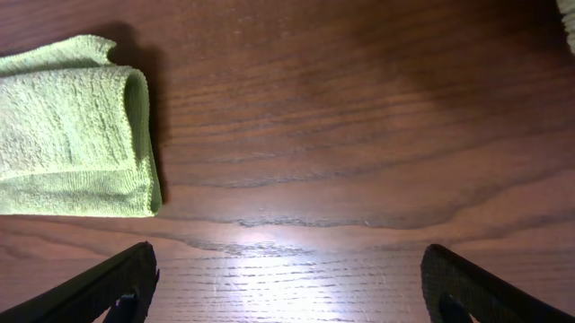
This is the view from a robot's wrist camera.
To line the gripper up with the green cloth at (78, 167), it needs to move 0.14 m left.
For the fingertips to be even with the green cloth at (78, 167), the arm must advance 0.10 m.
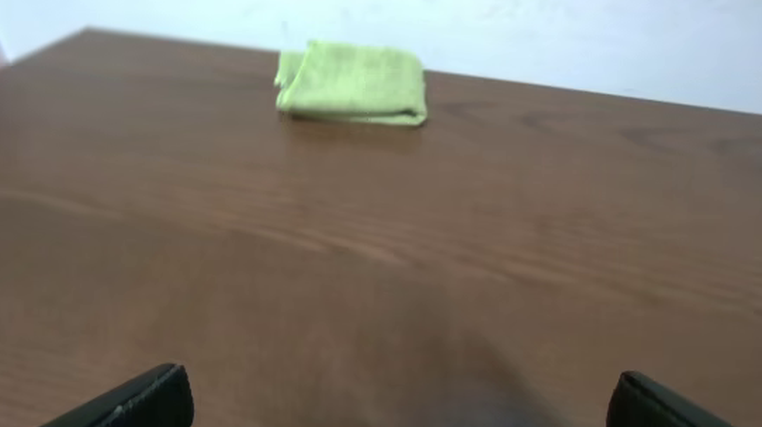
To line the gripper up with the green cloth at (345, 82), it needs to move 0.05 m left.
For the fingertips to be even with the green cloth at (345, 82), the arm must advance 0.42 m.
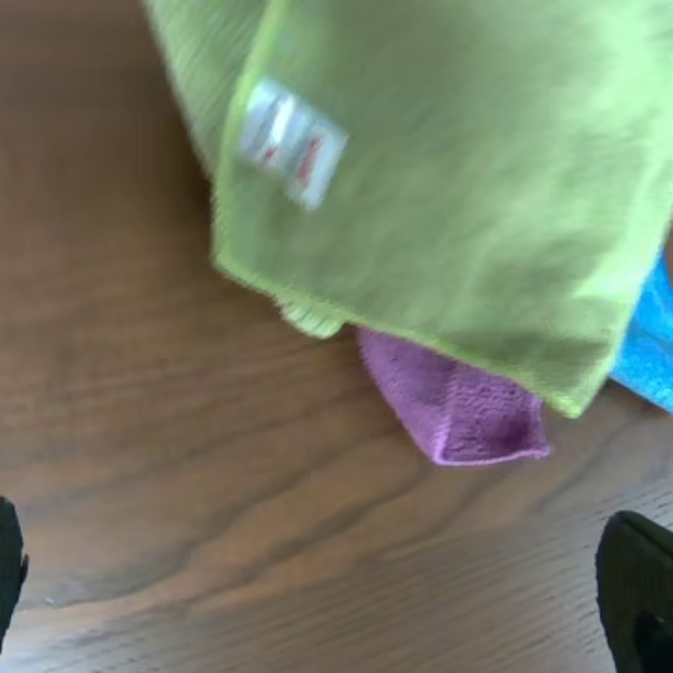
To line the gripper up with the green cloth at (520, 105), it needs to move 0.06 m right.
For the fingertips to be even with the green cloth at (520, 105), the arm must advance 0.11 m.
